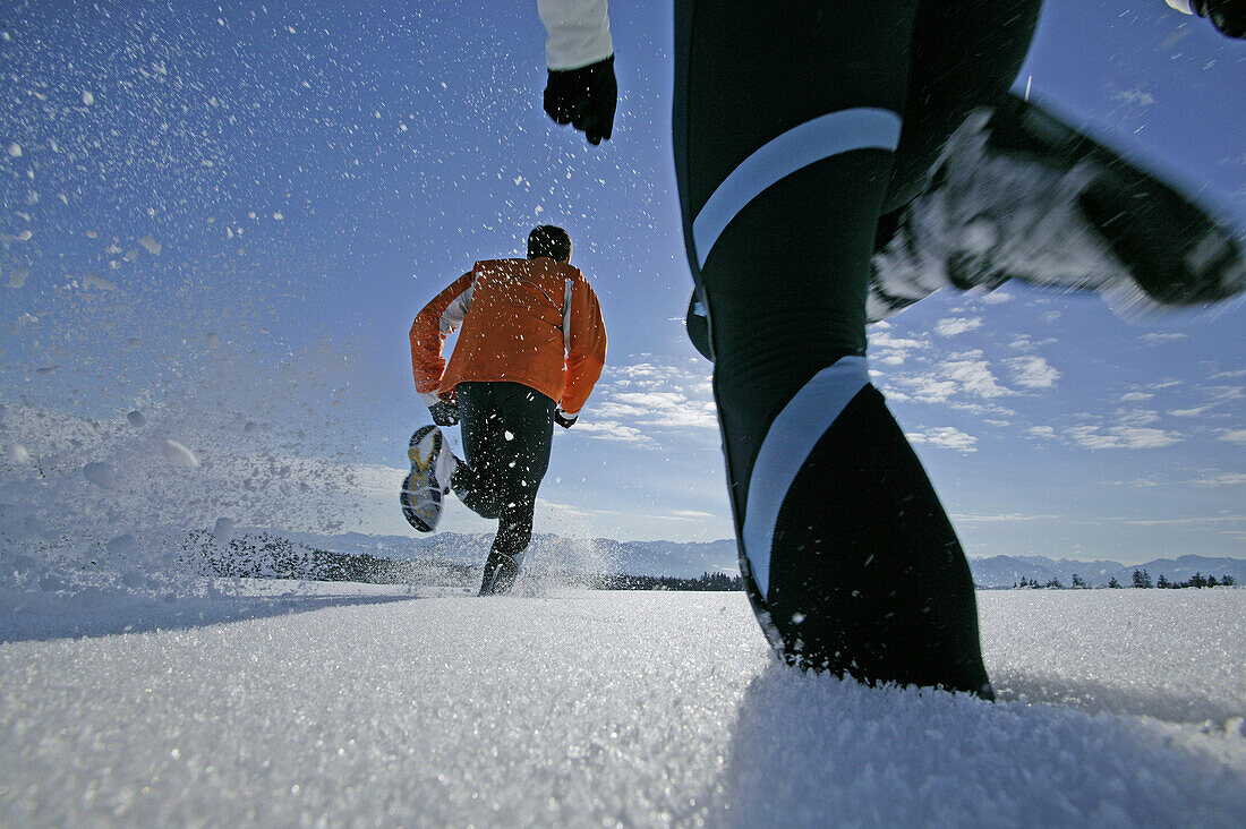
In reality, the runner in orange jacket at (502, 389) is 0.63 m wide.
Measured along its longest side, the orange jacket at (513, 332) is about 0.73 m.
